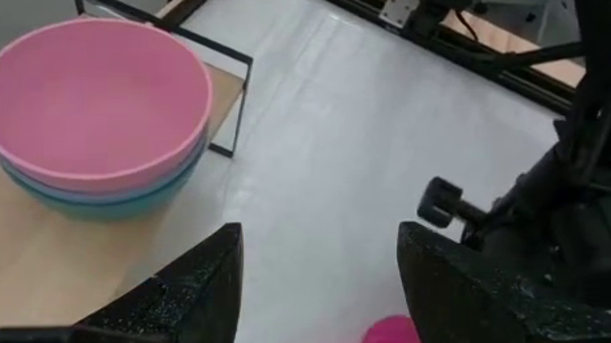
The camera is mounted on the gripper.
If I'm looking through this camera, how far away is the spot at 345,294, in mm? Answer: ~525 millimetres.
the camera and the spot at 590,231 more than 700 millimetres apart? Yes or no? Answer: No.
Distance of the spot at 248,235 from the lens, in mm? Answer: ~539 millimetres.
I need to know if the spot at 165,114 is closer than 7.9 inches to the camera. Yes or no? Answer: No.
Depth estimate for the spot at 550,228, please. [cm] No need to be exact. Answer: ~37 centimetres.
